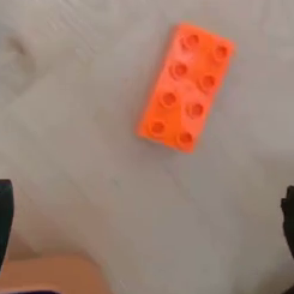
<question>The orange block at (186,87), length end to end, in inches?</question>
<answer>approximately 2.5 inches</answer>
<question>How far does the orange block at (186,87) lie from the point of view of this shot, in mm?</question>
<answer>approximately 202 millimetres</answer>
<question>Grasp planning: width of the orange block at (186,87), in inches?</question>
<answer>approximately 1.3 inches</answer>
